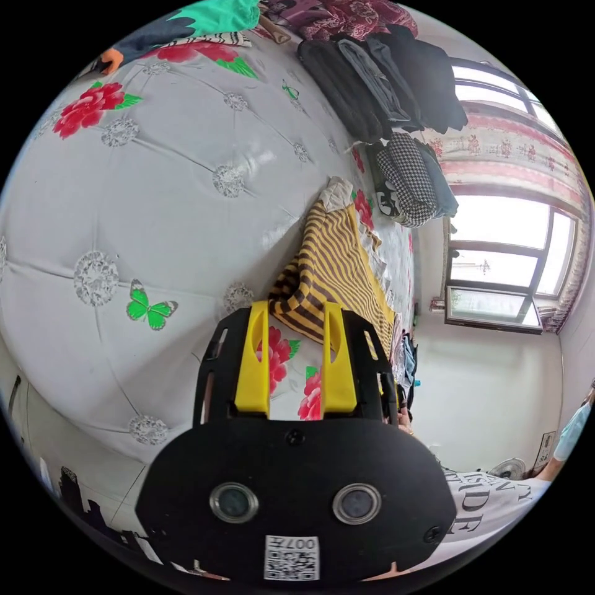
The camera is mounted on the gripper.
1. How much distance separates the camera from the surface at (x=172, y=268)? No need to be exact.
about 11 cm
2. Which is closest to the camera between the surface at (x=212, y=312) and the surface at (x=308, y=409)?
the surface at (x=212, y=312)
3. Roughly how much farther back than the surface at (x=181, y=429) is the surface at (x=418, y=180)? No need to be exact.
about 27 cm
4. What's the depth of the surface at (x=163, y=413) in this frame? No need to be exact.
about 10 cm
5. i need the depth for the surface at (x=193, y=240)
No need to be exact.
about 12 cm
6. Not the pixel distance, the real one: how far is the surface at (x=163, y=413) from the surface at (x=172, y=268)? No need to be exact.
about 12 cm
